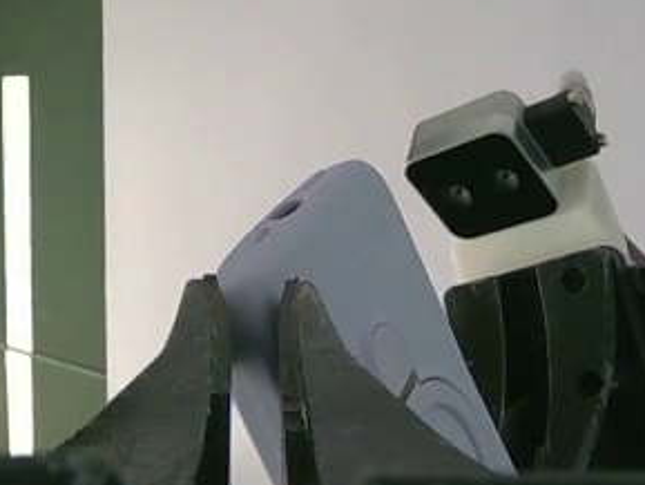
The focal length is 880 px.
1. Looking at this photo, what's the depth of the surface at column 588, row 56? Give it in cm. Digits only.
71.3
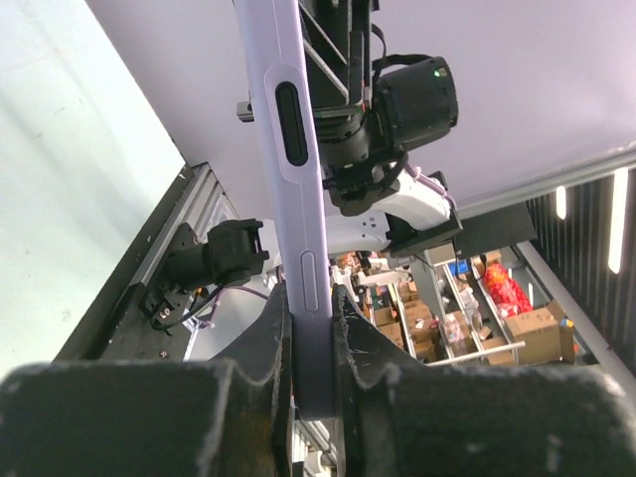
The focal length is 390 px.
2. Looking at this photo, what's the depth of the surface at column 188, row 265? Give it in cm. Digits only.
56.2
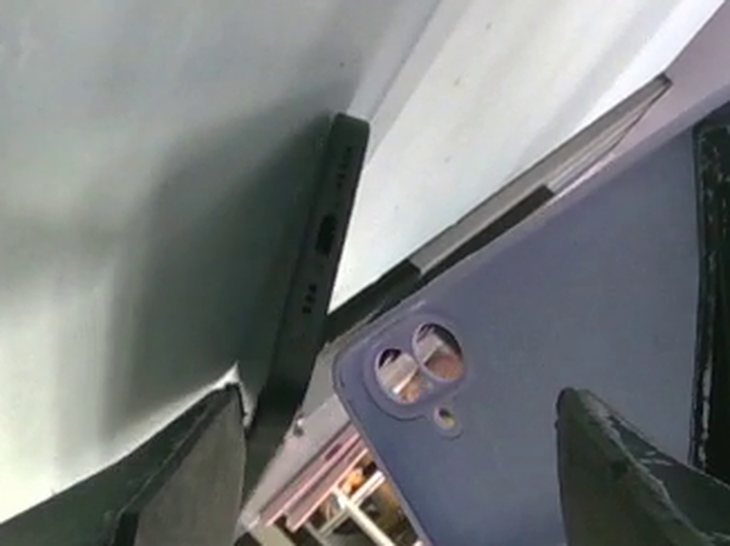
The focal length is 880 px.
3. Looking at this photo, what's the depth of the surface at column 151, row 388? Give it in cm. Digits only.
24.1
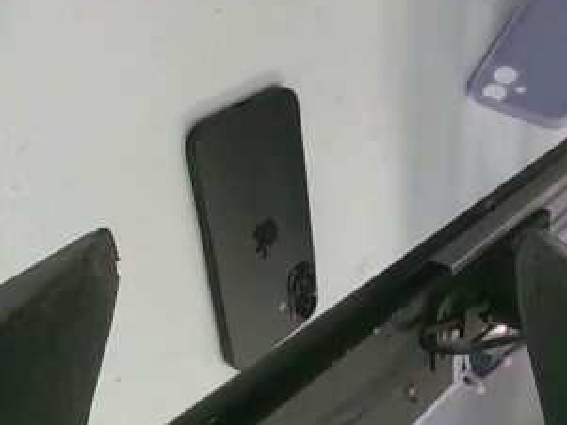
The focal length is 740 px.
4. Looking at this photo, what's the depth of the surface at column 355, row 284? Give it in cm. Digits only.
48.4
